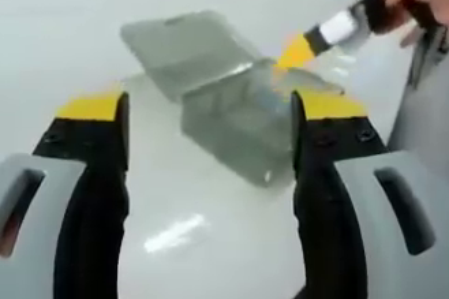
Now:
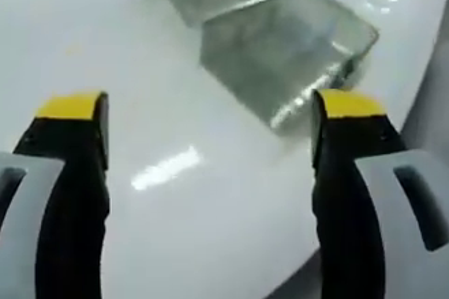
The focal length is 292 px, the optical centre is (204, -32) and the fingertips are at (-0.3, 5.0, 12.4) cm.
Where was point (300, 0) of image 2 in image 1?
[271, 71]
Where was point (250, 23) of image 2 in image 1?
[226, 96]
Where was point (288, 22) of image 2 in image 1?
[261, 92]
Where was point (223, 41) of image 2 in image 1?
[202, 112]
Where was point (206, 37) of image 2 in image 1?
[186, 109]
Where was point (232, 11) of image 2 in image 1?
[209, 84]
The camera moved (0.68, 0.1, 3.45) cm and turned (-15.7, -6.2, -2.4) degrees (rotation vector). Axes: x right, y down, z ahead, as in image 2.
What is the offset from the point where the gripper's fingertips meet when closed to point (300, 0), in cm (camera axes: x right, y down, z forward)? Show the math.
Match in image 1: (271, 71)
Lens distortion: small
Corrected for the turn = (271, 71) rotated by (15.7, 6.2, 2.4) degrees = (298, -8)
Shift in y = -8 - 0 = -8 px, too small to triangulate
Estimated depth ≈ 33.5 cm
Right of the camera ≈ 11.5 cm
Down from the camera ≈ 3.9 cm
From the fingertips = (right, down, depth) - fingertips = (11.5, 3.9, 33.5) - (-0.3, 5.0, 12.4) = (11.8, -1.1, 21.1) cm
Between the fingers? no
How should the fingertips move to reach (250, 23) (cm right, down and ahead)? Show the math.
Match in image 1: (226, 96)
Lens distortion: too large to triangulate
Estimated depth ≈ 29.6 cm
Right of the camera ≈ 4.7 cm
Down from the camera ≈ 5.8 cm
From the fingertips = (right, down, depth) - fingertips = (4.7, 5.8, 29.6) - (-0.3, 5.0, 12.4) = (5.0, 0.8, 17.2) cm
Between the fingers? no
